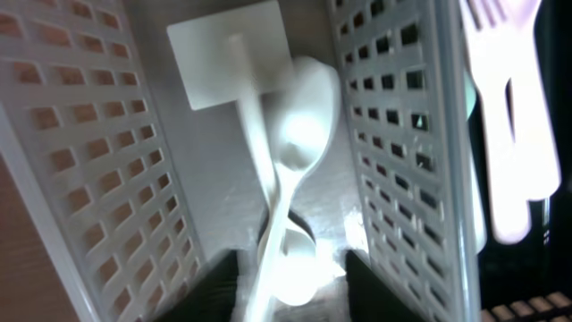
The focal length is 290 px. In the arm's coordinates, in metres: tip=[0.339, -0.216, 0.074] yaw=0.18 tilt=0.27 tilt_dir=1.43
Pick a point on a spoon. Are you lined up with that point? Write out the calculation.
Spoon: at (302, 120)
Spot straight below the gripper: (275, 191)
Error right in the image ~ 0.014 m
Error up in the image ~ 0.042 m
Image right, in the arm's axes = (cos(yaw), sin(yaw)) = (cos(0.18), sin(0.18)) = (0.984, 0.179)
Image up, in the arm's axes = (-sin(yaw), cos(yaw)) = (-0.179, 0.984)
Move = error right * image right + error up * image up = 0.014 * (0.984, 0.179) + 0.042 * (-0.179, 0.984) = (0.006, 0.044) m
New position = tip + move = (0.339, -0.216) + (0.006, 0.044) = (0.345, -0.172) m
Distance to move = sqrt(0.006**2 + 0.044**2) = 0.044 m
Lined up (within 0.02 m)? 0.044 >= 0.02, so no
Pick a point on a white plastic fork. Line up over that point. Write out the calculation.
White plastic fork: at (537, 155)
Spot straight below the gripper: (275, 191)
Error right in the image ~ 0.153 m
Error up in the image ~ 0.023 m
Image right, in the arm's axes = (cos(yaw), sin(yaw)) = (cos(0.18), sin(0.18)) = (0.984, 0.179)
Image up, in the arm's axes = (-sin(yaw), cos(yaw)) = (-0.179, 0.984)
Move = error right * image right + error up * image up = 0.153 * (0.984, 0.179) + 0.023 * (-0.179, 0.984) = (0.146, 0.050) m
New position = tip + move = (0.339, -0.216) + (0.146, 0.050) = (0.485, -0.166) m
Distance to move = sqrt(0.146**2 + 0.050**2) = 0.154 m
Lined up to begin with (within 0.02 m)? 0.154 >= 0.02, so no
